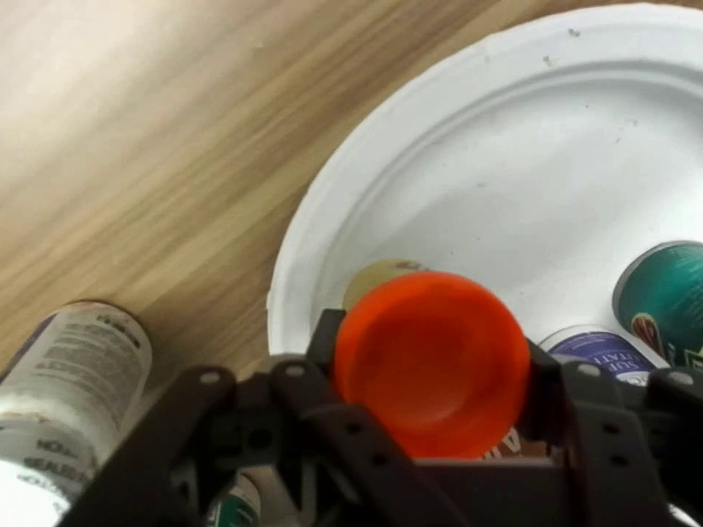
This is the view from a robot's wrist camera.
[INFO] deeper object, the tilted red-lidded yellow tub at column 429, row 369 vs the white plate at column 542, row 183: white plate
[INFO] point column 253, row 118 depth from viewpoint (mm): 184
[INFO] point-to-point distance the white plate at column 542, row 183–point column 445, row 372 (mm): 96
[INFO] point column 34, row 378 distance to camera (mm): 154
[INFO] point-to-point distance point column 675, row 264–the tilted red-lidded yellow tub at column 429, row 369 (mm): 123
[INFO] point column 534, row 48 depth (mm): 165
[INFO] estimated depth of point column 239, row 82 (mm): 179
[INFO] nearer of point column 675, row 264 and point column 440, row 22: point column 440, row 22
